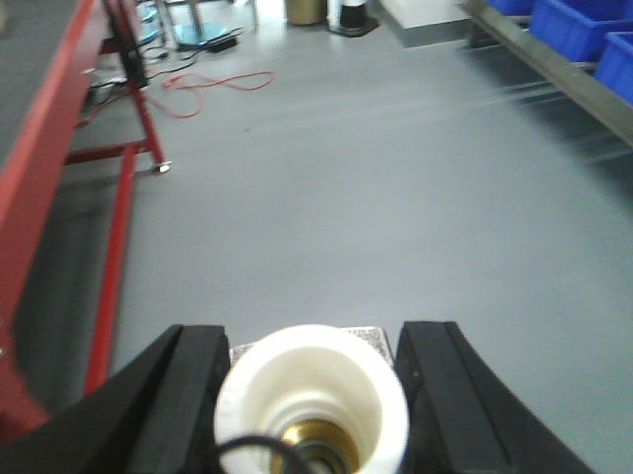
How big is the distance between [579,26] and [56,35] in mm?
1643

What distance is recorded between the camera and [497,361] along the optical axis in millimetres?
1296

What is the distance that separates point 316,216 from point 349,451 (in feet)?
5.272

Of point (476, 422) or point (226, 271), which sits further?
point (226, 271)

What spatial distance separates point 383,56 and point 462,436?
8.498 feet

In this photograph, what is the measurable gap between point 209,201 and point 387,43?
1.406 m

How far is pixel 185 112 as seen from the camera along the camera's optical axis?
7.414 ft

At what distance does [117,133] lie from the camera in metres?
2.146

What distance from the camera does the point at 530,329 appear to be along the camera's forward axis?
1356 millimetres

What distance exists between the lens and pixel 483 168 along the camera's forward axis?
6.049ft

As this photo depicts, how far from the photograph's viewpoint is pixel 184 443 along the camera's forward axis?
87 mm

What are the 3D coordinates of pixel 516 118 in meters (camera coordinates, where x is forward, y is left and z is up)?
(2.059, -0.888, 0.401)

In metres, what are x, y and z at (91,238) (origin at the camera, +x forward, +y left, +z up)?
(1.702, 0.733, -0.082)

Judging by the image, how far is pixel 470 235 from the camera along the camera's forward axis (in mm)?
1613

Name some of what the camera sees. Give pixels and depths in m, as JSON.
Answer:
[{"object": "white valve", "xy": [297, 365], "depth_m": 0.126}]

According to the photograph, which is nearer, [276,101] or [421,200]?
[421,200]

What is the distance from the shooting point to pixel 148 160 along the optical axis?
6.565 ft

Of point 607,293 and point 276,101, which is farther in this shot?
point 276,101
